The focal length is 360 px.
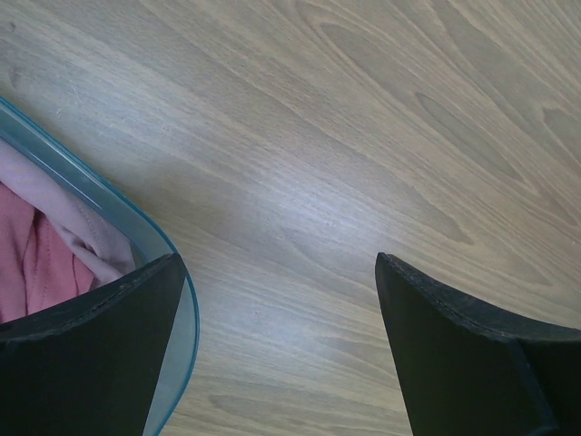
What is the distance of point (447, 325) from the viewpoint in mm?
84

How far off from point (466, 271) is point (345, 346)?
5.49 inches

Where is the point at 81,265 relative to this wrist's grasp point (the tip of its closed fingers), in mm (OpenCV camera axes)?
(-97, 4, 22)

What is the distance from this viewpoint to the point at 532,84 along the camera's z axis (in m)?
0.335

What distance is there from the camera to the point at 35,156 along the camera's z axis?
0.142 metres

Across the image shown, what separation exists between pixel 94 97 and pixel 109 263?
0.101 metres

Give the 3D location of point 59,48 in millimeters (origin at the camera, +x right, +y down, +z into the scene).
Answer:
(-132, -98, 198)

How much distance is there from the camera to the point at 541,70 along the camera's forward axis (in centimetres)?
33.7

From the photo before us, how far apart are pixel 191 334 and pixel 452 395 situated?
20.2 cm

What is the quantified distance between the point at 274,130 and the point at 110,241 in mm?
130

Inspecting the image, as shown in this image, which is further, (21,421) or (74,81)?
(74,81)

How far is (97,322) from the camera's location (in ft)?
0.284

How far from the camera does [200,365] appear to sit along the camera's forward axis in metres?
0.255

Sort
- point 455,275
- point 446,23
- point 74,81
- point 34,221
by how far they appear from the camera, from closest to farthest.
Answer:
point 34,221
point 74,81
point 446,23
point 455,275

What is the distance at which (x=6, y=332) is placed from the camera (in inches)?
2.84

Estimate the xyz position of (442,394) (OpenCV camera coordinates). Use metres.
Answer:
(0.037, 0.043, 0.088)

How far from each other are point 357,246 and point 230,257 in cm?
10.3

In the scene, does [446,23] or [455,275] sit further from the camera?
[455,275]

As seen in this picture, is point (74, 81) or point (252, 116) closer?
point (74, 81)

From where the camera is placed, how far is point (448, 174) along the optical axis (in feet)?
1.024

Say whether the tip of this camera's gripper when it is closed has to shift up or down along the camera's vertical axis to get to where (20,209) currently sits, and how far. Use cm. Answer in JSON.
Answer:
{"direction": "up", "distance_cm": 2.2}

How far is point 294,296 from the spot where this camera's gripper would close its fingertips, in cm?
13.1

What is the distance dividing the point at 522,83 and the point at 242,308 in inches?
12.82

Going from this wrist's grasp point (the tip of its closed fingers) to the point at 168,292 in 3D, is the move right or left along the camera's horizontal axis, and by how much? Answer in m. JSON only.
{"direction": "left", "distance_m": 0.042}

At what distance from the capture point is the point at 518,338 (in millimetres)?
60

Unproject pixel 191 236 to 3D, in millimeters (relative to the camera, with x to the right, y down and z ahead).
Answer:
(-69, 9, 239)

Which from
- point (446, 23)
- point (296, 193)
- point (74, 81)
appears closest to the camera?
point (74, 81)
